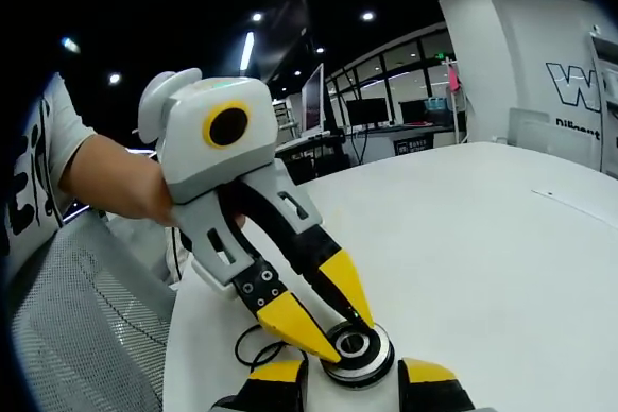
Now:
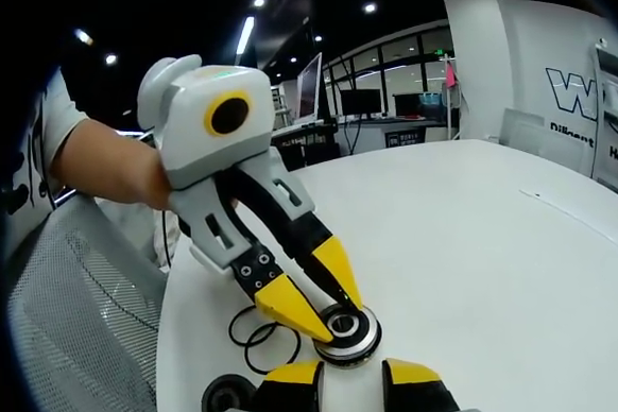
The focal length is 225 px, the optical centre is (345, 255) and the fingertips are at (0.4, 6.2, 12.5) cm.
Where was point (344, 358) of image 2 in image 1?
[354, 379]
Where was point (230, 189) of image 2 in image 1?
[234, 203]
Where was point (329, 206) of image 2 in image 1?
[339, 219]
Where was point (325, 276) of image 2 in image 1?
[333, 292]
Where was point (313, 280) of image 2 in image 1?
[322, 297]
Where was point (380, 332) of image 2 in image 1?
[393, 352]
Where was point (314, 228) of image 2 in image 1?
[322, 242]
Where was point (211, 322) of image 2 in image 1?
[219, 340]
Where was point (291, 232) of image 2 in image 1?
[298, 246]
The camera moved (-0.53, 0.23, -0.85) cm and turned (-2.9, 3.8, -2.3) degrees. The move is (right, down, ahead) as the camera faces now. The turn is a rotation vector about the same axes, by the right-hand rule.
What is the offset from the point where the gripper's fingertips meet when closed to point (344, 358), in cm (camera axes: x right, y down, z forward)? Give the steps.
In image 1: (354, 379)
Lens distortion: too large to triangulate
Depth ≈ 11.8 cm
Right of the camera ≈ 0.0 cm
Down from the camera ≈ 5.8 cm
From the fingertips = (right, down, depth) − fingertips = (0.0, 5.8, 11.8) − (0.4, 6.2, 12.5) = (-0.4, -0.4, -0.7) cm
Would closing now pinch that exact spot? yes
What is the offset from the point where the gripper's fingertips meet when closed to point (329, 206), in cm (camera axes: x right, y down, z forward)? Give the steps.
In image 1: (339, 219)
Lens distortion: small
Without the rotation = (339, 219) rotated by (2.9, -3.8, 2.3) degrees = (326, 207)
Shift in x = 326 − 329 = -3 px, too small to triangulate
Depth ≈ 32.3 cm
Right of the camera = (x − centre x) × depth ÷ focal length = (329 − 345) × 32.3 ÷ 225 = -2.3 cm
Down from the camera = (y − centre y) × depth ÷ focal length = (206 − 255) × 32.3 ÷ 225 = -7.0 cm
From the fingertips = (right, down, depth) − fingertips = (-2.3, -7.0, 32.3) − (0.4, 6.2, 12.5) = (-2.7, -13.2, 19.8) cm
Would closing now pinch that exact spot? no
